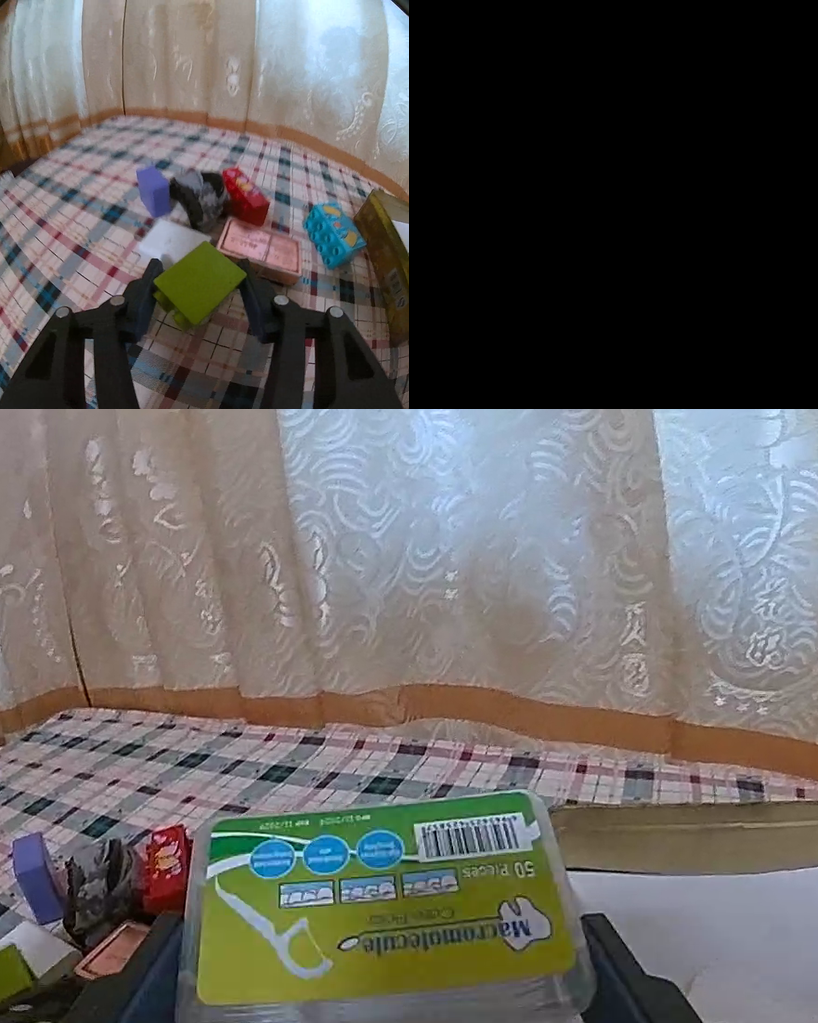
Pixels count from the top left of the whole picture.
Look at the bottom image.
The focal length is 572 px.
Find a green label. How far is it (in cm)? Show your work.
Position in the image: (379, 918)
Opposite edges: (199, 918), (557, 882)
Apparent span = √((557 - 199)² + (918 - 882)²) = 360 px
True span ≈ 6.9 cm
Depth = focal length × true span / apparent span = 572 × 6.9 / 360 = 11.0 cm
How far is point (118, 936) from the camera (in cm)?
24.1
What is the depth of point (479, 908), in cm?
10.2
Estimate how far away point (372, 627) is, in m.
0.440
